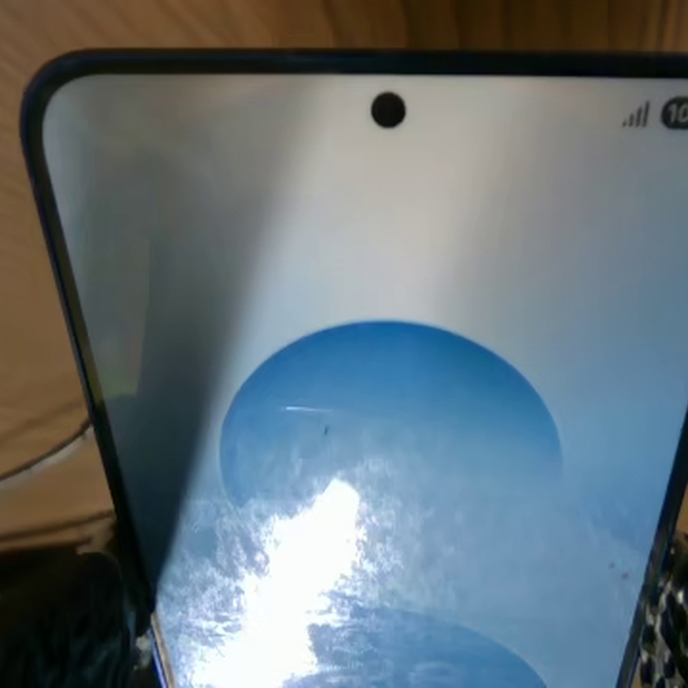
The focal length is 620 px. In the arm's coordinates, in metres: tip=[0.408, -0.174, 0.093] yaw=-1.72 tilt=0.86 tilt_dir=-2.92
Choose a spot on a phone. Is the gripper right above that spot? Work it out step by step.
Phone: pixel (400, 249)
Where the gripper would land: (392, 563)
Offset right in the image ≈ 0.015 m
Offset up in the image ≈ 0.036 m
Image right, in the arm's axes = (cos(yaw), sin(yaw)) = (cos(-1.72), sin(-1.72)) = (-0.149, -0.989)
Image up, in the arm's axes = (-sin(yaw), cos(yaw)) = (0.989, -0.149)
Move = offset right · image right + offset up · image up = 0.015 · (-0.149, -0.989) + 0.036 · (0.989, -0.149) = (0.033, -0.020) m
Goal = tip + move = (0.408, -0.174) + (0.033, -0.020) = (0.441, -0.194) m
Distance to move = √(0.033² + (-0.020)²) = 0.039 m
Lined up (within 0.02 m)? 0.039 ≥ 0.02, so no
